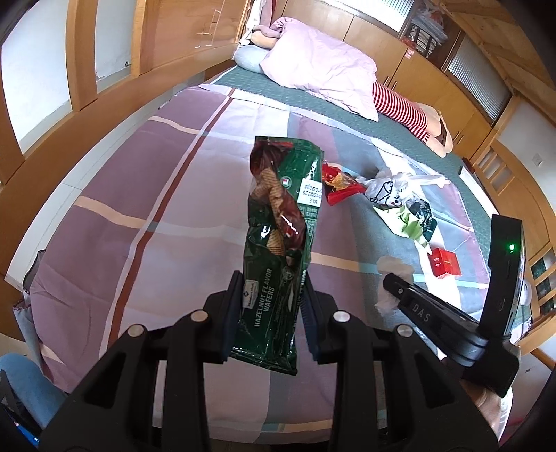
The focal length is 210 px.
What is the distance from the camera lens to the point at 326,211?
0.309 metres

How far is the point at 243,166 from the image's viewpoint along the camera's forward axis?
0.313 meters

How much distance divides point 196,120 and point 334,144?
30.1 centimetres

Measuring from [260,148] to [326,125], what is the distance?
47.7 cm

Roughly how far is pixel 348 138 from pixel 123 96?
20.10 inches

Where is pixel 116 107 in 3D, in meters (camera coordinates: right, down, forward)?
(-0.242, -0.183, 0.234)

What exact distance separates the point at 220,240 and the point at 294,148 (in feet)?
0.514

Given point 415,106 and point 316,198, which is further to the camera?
point 415,106

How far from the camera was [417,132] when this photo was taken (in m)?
0.828

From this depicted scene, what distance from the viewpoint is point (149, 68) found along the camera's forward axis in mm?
265

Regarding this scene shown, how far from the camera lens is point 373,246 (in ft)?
0.968

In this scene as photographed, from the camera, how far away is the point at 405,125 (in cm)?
85.2

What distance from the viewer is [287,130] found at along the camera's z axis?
0.422 m

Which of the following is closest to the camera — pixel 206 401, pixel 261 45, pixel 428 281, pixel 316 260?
pixel 206 401

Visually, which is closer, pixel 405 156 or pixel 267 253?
pixel 267 253

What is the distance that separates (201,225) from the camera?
0.236m

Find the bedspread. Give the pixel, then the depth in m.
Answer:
(138, 194), 0.231 m

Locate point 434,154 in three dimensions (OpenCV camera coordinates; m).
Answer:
(0.841, -0.355, 0.806)

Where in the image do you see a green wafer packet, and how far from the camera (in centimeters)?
(281, 222), 9.5 centimeters
